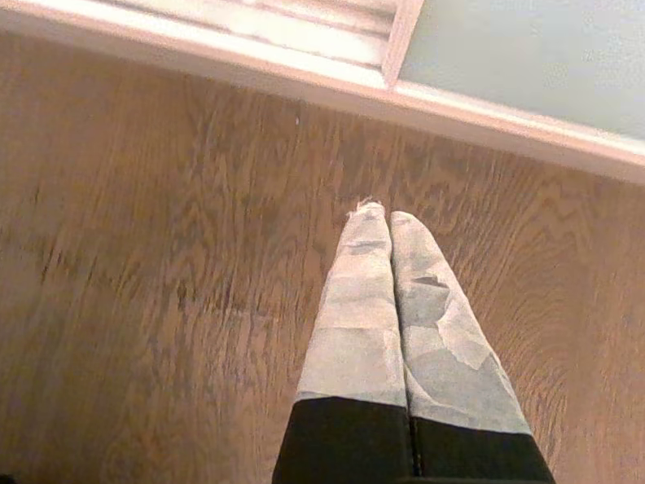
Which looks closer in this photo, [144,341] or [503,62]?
[503,62]

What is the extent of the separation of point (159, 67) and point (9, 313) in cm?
33.4

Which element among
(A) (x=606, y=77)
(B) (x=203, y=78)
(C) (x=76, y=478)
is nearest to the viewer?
(A) (x=606, y=77)

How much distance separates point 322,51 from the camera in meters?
0.584

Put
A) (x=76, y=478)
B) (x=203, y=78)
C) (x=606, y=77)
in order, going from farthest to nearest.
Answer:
1. (x=203, y=78)
2. (x=76, y=478)
3. (x=606, y=77)

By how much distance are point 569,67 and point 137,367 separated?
0.539 m

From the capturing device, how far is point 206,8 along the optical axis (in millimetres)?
587

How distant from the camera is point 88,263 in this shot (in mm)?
608

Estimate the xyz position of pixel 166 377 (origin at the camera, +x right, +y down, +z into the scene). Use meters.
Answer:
(-0.175, 0.153, 0.591)

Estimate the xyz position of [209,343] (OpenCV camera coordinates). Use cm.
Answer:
(-12.8, 11.5, 59.8)

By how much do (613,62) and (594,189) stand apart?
0.746ft

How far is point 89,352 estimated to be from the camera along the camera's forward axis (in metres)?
0.593

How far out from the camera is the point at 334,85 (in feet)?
1.938

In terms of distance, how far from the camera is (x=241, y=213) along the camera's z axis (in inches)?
24.47

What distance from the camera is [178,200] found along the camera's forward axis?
622 mm

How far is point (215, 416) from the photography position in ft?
1.923

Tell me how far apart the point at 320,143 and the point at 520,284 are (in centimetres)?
29.4

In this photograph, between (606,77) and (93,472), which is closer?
(606,77)

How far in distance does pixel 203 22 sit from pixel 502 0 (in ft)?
1.073

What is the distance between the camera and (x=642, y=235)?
2.088 ft

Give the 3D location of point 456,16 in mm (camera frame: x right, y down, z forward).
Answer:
(113, -190, 444)

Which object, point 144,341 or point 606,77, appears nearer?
point 606,77

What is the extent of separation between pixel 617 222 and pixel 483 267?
7.15 inches
